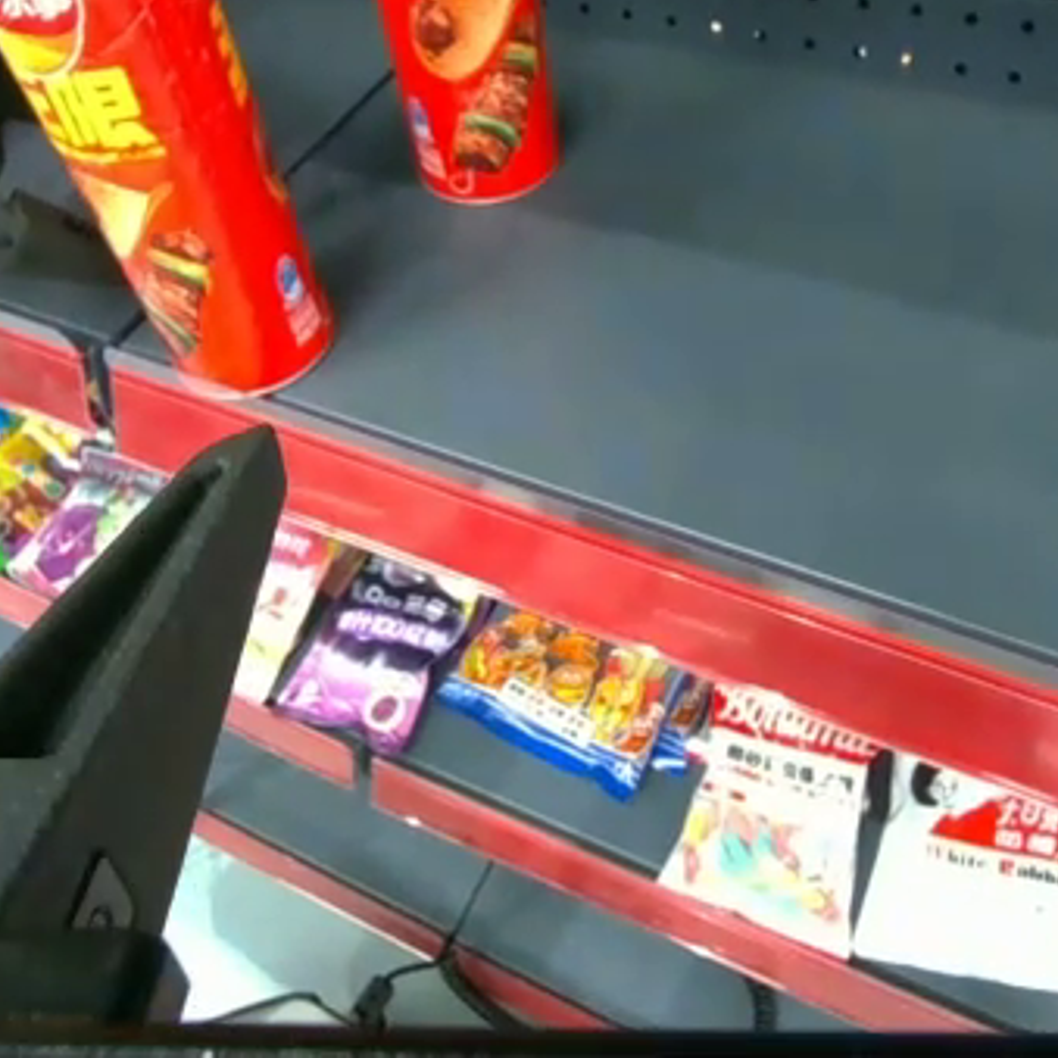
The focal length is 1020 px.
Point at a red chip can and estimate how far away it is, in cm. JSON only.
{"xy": [92, 1], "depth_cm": 27.0}
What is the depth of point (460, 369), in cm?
39.6
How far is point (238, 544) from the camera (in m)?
0.111
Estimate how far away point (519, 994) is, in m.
1.022
